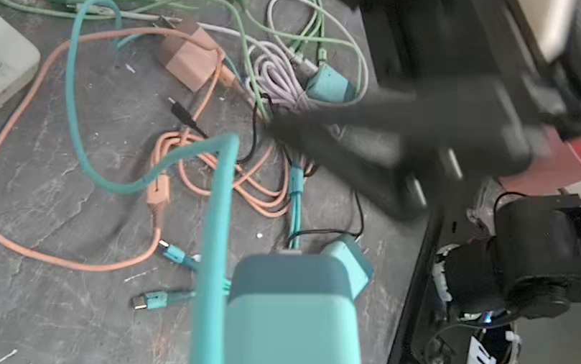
| camera depth of point [386, 162] | 19 centimeters |
| sensor-to-point [189, 214] distance | 37 centimeters |
| range delta point [439, 239] minus point [66, 67] | 17 centimeters |
| point [383, 301] distance to camera | 46 centimeters |
| point [447, 163] observed depth | 16 centimeters |
